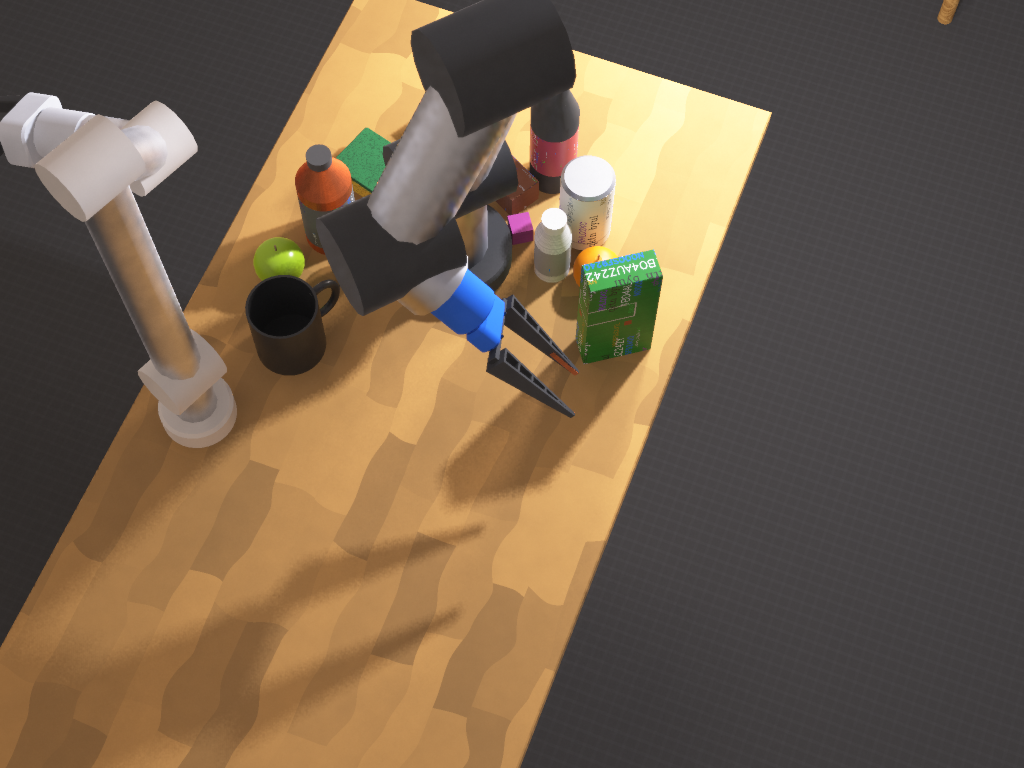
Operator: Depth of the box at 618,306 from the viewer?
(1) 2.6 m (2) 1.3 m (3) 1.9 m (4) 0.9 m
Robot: 3
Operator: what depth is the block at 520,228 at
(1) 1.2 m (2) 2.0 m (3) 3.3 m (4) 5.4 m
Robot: 2
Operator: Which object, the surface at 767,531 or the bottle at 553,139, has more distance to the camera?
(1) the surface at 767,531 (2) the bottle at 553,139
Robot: 1
